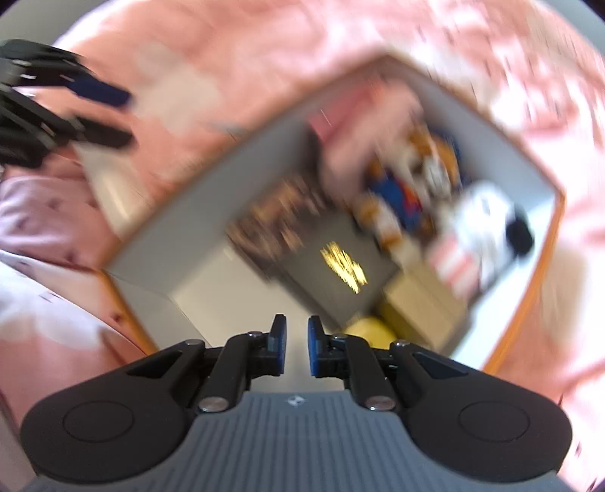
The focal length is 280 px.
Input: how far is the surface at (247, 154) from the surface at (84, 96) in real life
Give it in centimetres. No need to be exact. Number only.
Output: 12
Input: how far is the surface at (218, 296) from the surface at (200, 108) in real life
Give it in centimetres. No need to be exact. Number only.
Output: 22
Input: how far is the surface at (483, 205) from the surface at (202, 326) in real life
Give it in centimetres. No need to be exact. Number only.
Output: 27
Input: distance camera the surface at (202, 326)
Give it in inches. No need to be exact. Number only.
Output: 9
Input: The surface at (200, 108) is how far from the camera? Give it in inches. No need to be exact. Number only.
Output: 12
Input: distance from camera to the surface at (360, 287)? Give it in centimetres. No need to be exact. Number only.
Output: 22
